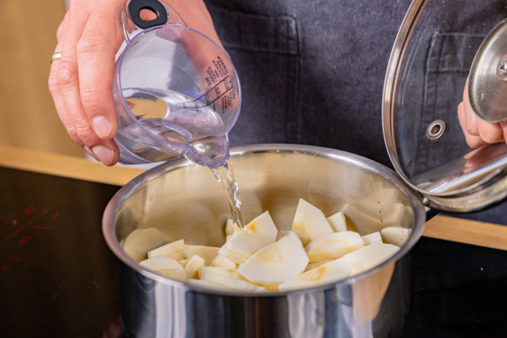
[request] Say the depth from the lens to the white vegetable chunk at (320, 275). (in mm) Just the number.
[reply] 412
